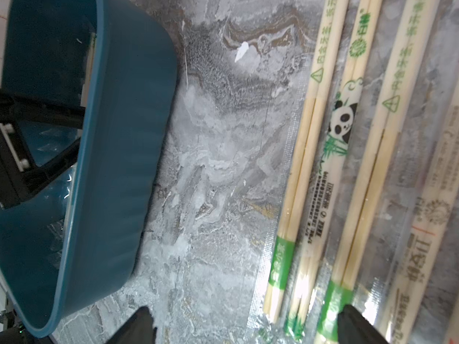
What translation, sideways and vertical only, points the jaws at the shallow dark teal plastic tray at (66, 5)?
Centering the claw on the shallow dark teal plastic tray at (66, 5) means moving it 157mm to the left and 118mm up.
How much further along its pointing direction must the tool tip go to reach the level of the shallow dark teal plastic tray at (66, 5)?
The forward distance from the fingertips along the gripper's pointing direction to the shallow dark teal plastic tray at (66, 5) is 187mm.
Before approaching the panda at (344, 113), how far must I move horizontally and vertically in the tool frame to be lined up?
The alignment correction needed for the panda at (344, 113) in the end effector's frame is 46mm to the right and 61mm up.
